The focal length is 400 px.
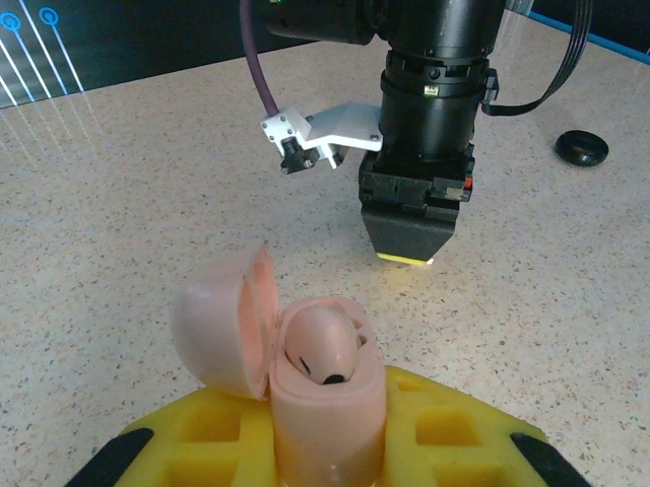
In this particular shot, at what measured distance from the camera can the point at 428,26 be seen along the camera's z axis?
0.624 feet

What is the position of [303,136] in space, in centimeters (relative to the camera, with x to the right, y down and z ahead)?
(-1.4, -6.9, 25.4)

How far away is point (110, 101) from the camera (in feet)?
1.573

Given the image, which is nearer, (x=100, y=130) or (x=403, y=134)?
(x=403, y=134)

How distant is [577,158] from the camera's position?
0.399 metres

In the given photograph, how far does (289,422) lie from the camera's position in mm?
62

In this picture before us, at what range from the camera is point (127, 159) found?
1.315ft

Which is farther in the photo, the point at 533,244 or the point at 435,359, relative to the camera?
the point at 533,244

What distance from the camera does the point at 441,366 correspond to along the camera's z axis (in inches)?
10.10

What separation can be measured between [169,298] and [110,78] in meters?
0.371

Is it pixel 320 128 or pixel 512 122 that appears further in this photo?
pixel 512 122

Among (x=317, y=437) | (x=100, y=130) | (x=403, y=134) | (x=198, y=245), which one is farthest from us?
(x=100, y=130)

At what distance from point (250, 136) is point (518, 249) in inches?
11.45

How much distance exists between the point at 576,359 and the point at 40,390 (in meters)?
0.344

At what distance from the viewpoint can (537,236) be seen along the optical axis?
338 mm

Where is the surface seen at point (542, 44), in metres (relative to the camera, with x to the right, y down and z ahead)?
(0.350, -0.319, 0.627)

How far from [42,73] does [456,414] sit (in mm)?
584

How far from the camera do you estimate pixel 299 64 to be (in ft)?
1.836

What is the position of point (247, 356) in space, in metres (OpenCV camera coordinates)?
(-0.012, 0.018, 0.061)

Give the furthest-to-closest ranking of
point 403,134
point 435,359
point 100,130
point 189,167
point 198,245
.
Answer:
point 100,130 → point 189,167 → point 198,245 → point 435,359 → point 403,134

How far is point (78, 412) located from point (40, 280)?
11.9 cm

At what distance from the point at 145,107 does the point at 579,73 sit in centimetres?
59.0

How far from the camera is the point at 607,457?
22.1cm
